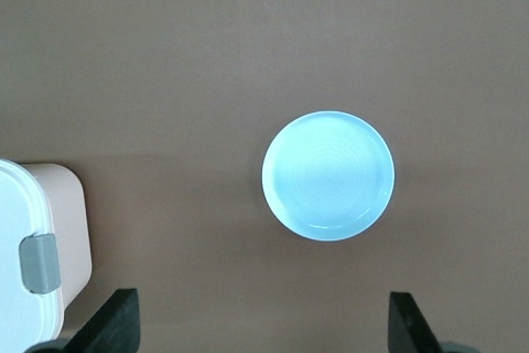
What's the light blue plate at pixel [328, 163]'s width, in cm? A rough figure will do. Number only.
18
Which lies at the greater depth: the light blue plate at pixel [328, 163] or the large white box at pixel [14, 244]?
light blue plate
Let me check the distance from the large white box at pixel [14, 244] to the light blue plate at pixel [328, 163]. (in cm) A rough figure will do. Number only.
39
